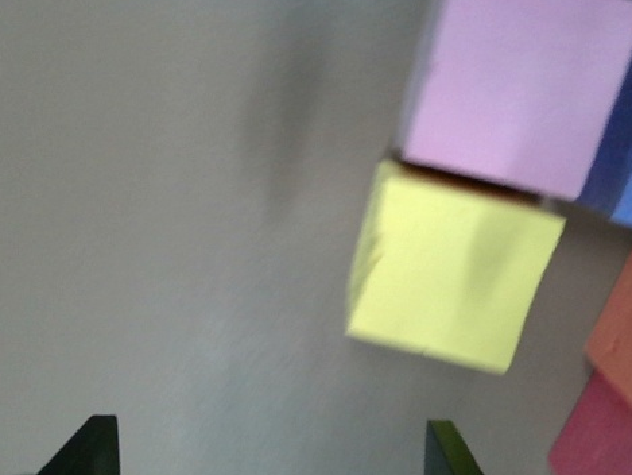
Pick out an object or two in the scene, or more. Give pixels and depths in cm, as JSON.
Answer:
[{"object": "yellow block", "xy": [453, 265], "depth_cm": 18.4}, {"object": "pink block", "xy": [524, 74], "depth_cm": 16.8}]

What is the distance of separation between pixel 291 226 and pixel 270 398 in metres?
0.093

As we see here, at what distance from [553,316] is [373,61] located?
5.67 inches

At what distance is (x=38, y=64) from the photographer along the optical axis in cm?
23.7

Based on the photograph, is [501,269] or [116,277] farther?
[116,277]

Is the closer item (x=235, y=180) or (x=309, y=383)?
(x=235, y=180)

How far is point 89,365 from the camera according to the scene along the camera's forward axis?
275 millimetres

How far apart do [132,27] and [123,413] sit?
7.76 inches

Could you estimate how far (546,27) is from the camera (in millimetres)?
164

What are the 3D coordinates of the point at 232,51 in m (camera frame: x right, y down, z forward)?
(-0.037, -0.081, 0.229)

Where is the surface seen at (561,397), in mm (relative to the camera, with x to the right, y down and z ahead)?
(121, 79, 257)

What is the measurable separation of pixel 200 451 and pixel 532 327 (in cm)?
18.6

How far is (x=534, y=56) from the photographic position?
0.546ft

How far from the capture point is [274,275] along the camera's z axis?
0.830 feet

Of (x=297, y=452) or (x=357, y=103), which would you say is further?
(x=297, y=452)

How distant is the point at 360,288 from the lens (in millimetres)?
194

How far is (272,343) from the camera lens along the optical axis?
0.860ft

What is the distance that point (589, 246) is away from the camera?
237 millimetres
